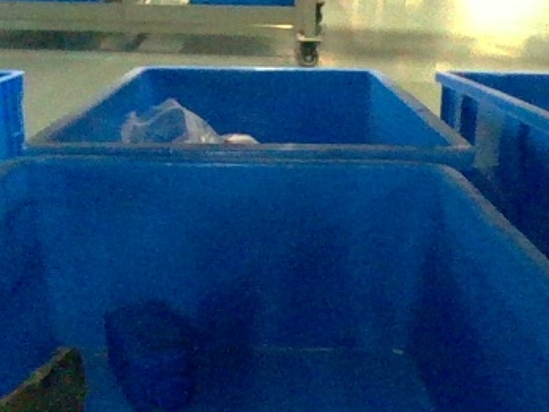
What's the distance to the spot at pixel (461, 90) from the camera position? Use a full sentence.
Relative to the camera, the spot at pixel (461, 90) sits at a depth of 81.2 cm.

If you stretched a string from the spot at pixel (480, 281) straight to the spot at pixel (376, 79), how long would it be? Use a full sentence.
The distance from the spot at pixel (480, 281) to the spot at pixel (376, 79) is 54.8 cm.

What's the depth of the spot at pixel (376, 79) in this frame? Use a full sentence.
Along the camera's viewing axis, the spot at pixel (376, 79) is 86.6 cm out.

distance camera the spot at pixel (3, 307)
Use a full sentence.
The range from the camera to the spot at pixel (3, 307) is 41.7 cm.

